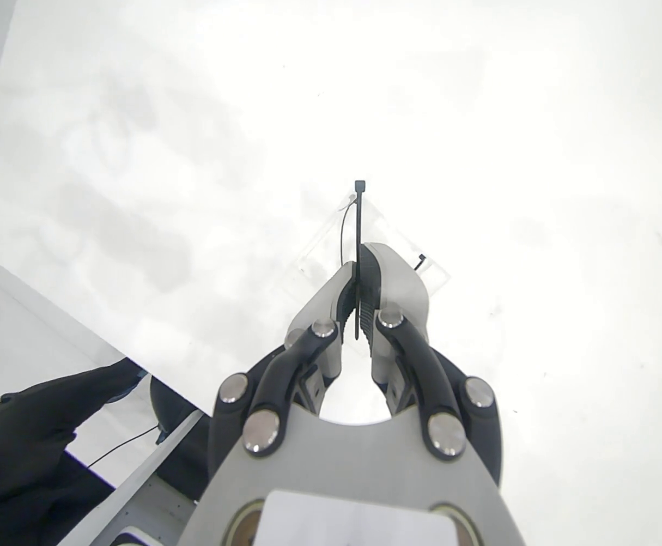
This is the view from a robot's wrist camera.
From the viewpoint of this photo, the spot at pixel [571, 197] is 16.2 cm away.
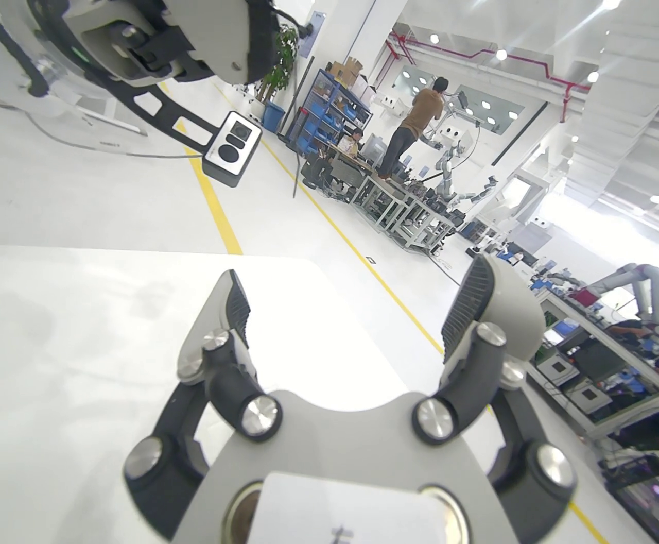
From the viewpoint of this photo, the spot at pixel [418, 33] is 567.5 cm away.
